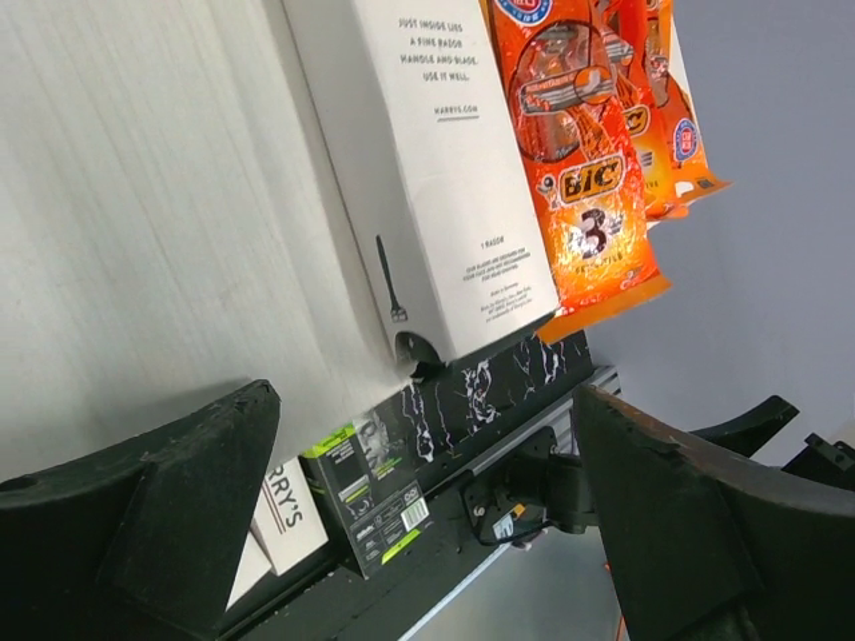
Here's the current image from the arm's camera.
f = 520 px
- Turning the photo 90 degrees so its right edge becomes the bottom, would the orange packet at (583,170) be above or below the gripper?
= below
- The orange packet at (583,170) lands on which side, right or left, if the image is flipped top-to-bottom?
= right
